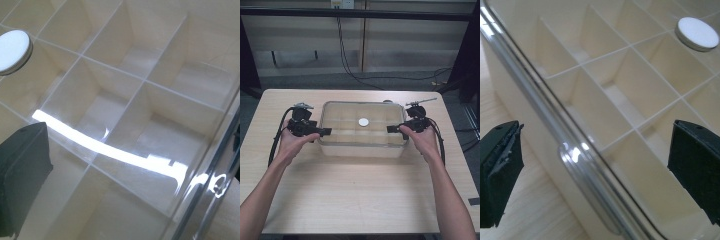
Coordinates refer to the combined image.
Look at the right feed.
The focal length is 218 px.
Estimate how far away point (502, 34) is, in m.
0.12
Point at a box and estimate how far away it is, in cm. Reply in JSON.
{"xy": [642, 85], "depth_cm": 20.1}
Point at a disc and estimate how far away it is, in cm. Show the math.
Position in the image: (696, 33)
Edge pixels: (677, 24), (717, 45)
Span in pixels = √((717 − 677)² + (45 − 24)²) = 45 px
Real span ≈ 3.5 cm
Distance from the camera = focal length × real span / span in pixels = 218 × 3.5 / 45 = 17.0 cm
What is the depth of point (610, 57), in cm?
18.5
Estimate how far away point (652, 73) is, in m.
0.19
